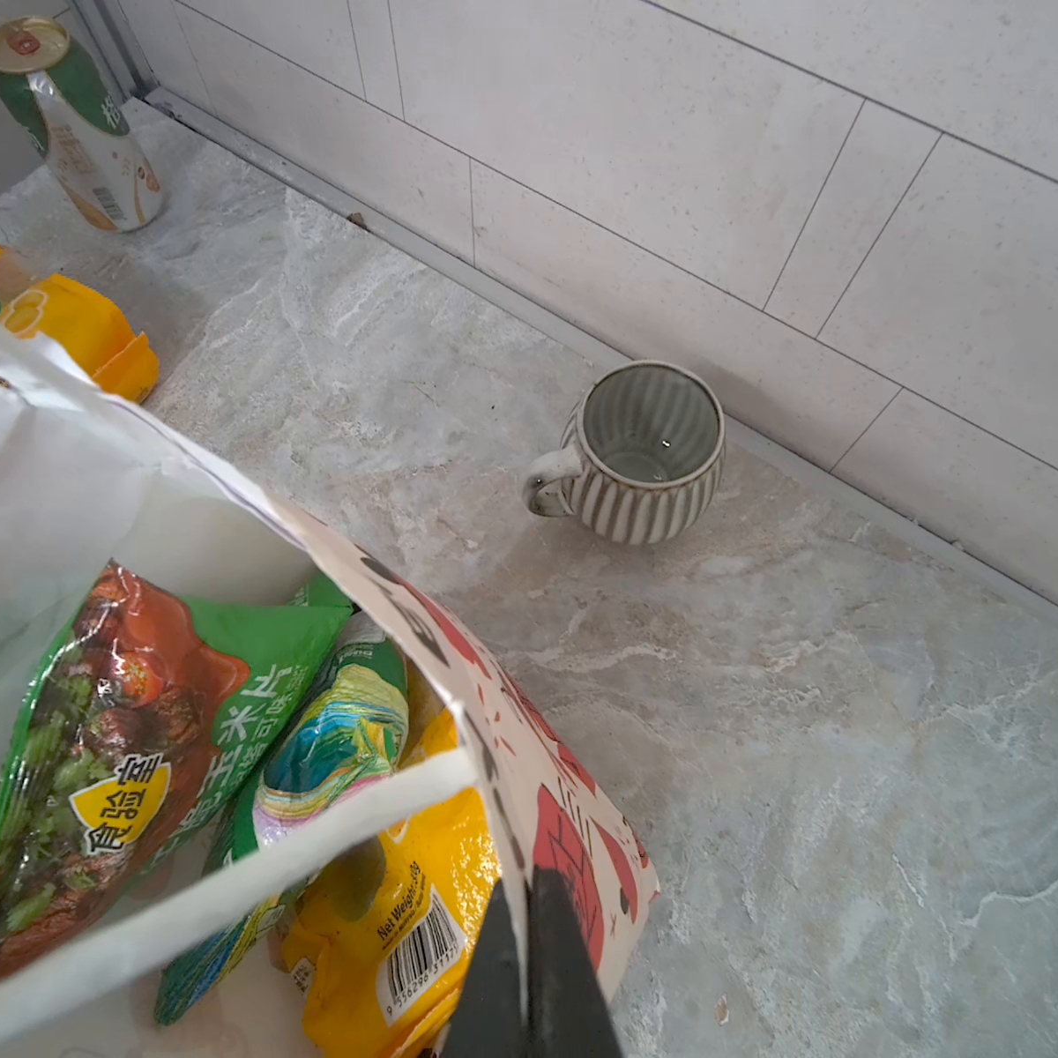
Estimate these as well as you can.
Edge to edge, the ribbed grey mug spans 9.2 cm.
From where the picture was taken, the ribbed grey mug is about 34.1 cm away.
